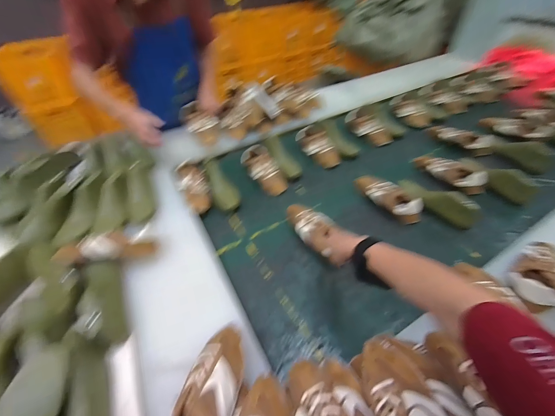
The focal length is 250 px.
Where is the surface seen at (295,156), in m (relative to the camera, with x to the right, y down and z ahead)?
(0.068, -0.200, 0.967)

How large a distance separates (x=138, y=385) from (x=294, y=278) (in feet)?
1.291

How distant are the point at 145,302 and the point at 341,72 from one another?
1.992m

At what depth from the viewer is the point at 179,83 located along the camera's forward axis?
0.987 meters

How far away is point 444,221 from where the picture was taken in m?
0.751

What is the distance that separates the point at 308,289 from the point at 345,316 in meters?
0.107

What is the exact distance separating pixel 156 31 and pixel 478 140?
1.274m

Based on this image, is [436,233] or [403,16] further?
[403,16]

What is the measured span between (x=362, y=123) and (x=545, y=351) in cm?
103.7

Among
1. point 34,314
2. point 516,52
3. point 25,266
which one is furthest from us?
point 516,52

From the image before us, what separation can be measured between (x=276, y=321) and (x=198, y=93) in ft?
3.032

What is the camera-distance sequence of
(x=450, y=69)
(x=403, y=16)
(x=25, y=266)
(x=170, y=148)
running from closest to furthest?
(x=25, y=266) < (x=170, y=148) < (x=450, y=69) < (x=403, y=16)

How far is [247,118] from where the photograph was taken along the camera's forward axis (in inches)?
42.00

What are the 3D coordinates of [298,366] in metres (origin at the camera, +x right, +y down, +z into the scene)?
(0.037, 0.274, 0.436)

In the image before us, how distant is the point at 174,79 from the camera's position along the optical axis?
38.18 inches

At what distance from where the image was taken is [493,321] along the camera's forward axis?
24.4cm

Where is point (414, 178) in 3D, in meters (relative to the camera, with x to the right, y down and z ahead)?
(0.564, -0.123, 1.041)

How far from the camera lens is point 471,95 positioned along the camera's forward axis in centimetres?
138.7

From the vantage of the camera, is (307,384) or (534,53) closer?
(307,384)

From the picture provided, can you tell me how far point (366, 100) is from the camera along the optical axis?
4.302ft

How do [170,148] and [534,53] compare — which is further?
[534,53]

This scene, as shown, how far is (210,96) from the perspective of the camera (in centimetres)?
102.6

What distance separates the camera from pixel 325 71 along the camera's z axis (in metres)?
1.986
